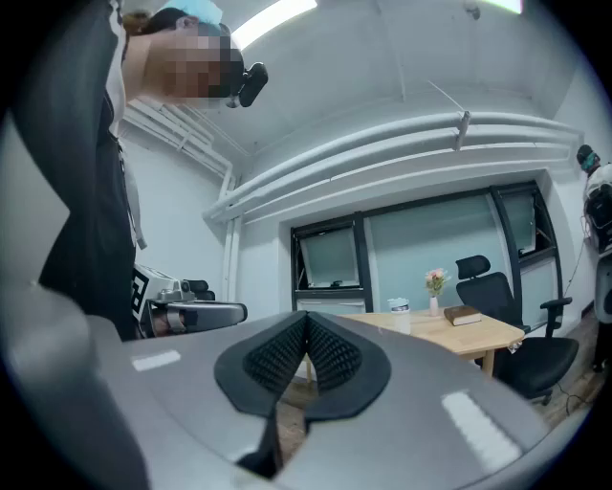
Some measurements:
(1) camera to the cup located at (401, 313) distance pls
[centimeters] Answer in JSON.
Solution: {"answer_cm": 55.3}
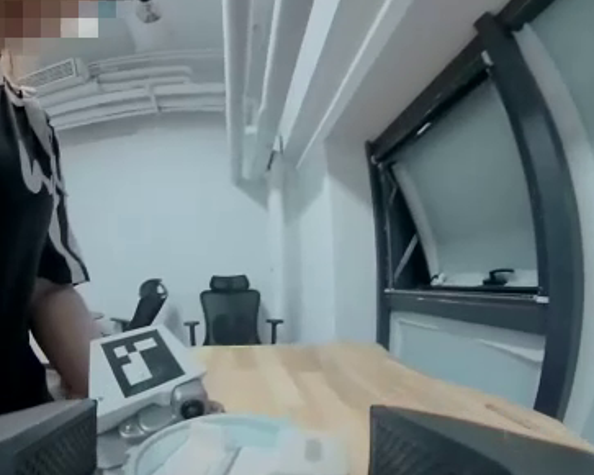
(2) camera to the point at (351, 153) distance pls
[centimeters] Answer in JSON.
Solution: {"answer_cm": 148.3}
